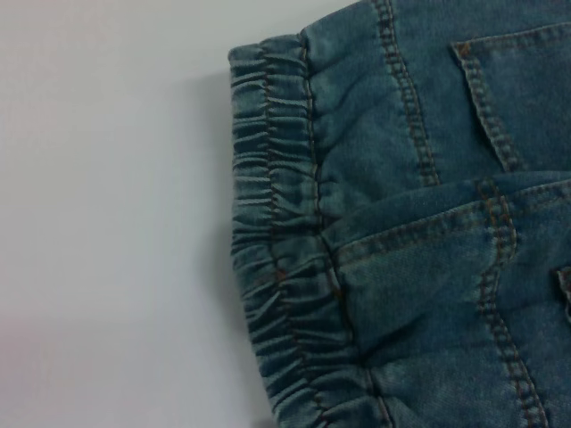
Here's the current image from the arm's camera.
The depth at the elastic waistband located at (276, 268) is 0.245 meters.
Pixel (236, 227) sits 0.259 meters from the camera.
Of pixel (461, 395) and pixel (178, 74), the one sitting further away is pixel (178, 74).
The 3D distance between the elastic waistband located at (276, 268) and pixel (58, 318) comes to 0.099 meters.
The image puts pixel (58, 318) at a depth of 0.245 meters.
